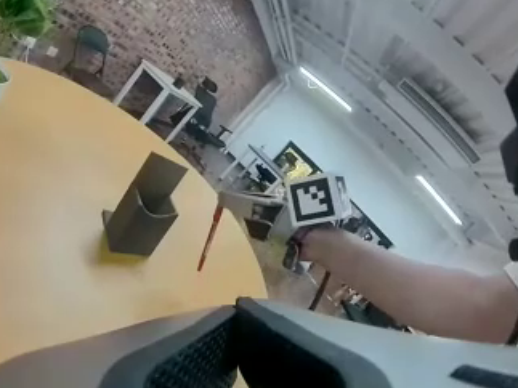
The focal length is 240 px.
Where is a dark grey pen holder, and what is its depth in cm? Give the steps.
Location: (143, 210)
Edges: (125, 193), (170, 226)
Size in the image = sqrt((170 - 125)**2 + (226 - 193)**2) = 56 px
Actual size ~ 8.7 cm
Depth = focal length * actual size / size in the image = 240 * 8.7 / 56 = 37.3 cm
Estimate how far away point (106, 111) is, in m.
0.722
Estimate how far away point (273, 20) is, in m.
3.137
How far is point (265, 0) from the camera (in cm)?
281.3
